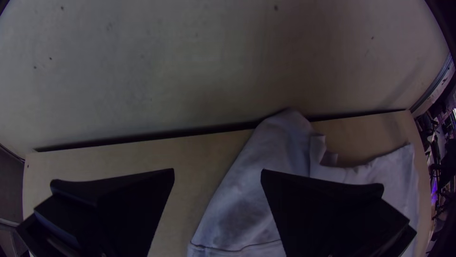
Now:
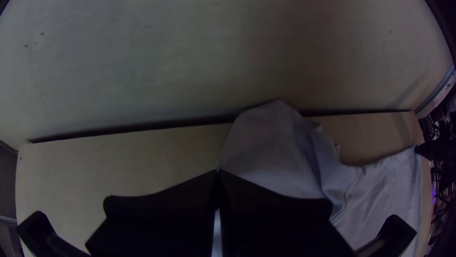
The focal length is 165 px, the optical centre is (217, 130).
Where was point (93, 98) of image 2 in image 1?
[98, 114]
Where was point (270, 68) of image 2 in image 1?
[248, 85]
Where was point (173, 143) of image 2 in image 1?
[167, 151]
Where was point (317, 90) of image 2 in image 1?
[297, 100]
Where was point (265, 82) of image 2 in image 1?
[245, 96]
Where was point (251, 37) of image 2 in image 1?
[227, 61]
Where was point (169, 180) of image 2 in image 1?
hidden
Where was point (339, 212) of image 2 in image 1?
hidden
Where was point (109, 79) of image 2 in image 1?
[111, 99]
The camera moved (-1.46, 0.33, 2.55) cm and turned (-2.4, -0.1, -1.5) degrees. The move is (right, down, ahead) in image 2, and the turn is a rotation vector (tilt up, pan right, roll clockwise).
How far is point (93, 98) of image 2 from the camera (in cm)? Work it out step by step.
Same point in image 1: (98, 114)
Lens distortion: too large to triangulate
Estimated depth ≈ 12.8 cm
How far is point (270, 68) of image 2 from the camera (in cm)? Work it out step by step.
Same point in image 1: (248, 85)
Lens distortion: too large to triangulate
Estimated depth ≈ 13.5 cm
